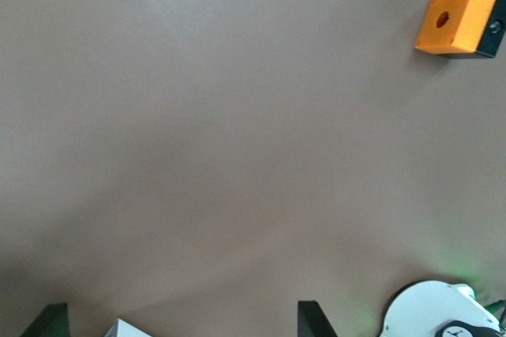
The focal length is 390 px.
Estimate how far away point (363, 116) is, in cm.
56.4
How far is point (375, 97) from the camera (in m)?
0.559
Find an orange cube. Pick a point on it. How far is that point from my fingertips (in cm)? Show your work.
Where the fingertips would meet: pixel (182, 309), depth ≈ 16.4 cm
Orange cube: pixel (467, 22), depth ≈ 47.3 cm
Ahead = object depth − fingertip depth = 47.3 − 16.4 = 30.9 cm
Right of the fingertips ≈ 32.8 cm
Down from the fingertips ≈ -23.8 cm
Total distance = √(ahead² + right² + down²) = √(30.9² + 32.8² + (-23.8)²) = 51.0 cm
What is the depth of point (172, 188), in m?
0.551
